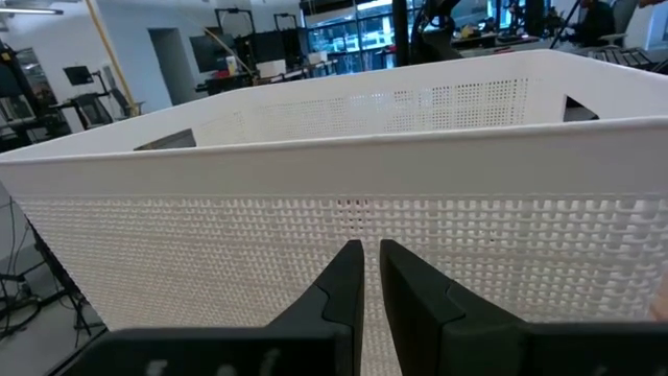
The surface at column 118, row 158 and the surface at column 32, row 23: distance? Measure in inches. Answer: Looks like 237.3 inches.
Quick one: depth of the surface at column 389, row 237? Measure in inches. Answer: The surface at column 389, row 237 sits about 5.4 inches away.
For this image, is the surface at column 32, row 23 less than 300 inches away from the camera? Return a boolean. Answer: true
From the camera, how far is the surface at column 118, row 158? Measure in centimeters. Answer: Maybe 16.3 centimeters.
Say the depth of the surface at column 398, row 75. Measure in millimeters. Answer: 377 millimeters or so.
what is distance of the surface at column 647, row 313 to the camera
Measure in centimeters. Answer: That's 12.0 centimeters.
